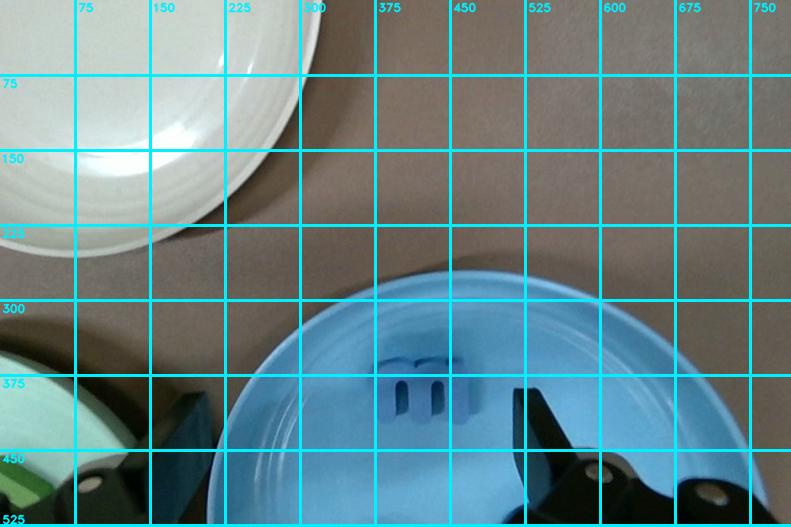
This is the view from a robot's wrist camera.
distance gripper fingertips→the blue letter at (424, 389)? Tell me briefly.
About 0.042 meters from the blue letter at (424, 389).
